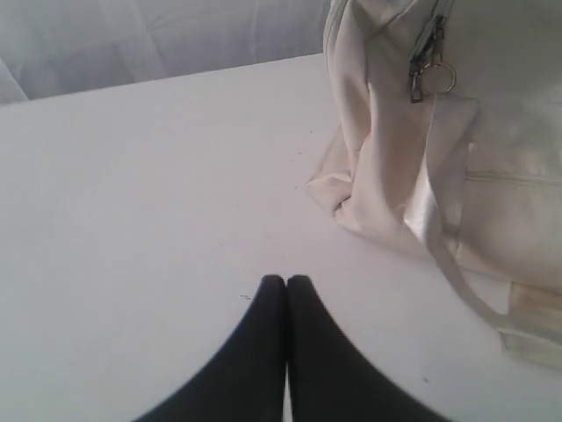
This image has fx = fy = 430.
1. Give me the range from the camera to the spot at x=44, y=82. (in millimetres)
~731 millimetres
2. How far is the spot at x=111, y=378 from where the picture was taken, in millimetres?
~308 millimetres
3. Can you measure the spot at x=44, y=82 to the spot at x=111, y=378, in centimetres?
~59 centimetres
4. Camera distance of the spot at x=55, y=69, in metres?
~0.72 metres
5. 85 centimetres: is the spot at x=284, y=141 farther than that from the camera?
no
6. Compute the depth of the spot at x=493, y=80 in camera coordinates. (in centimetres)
~36 centimetres
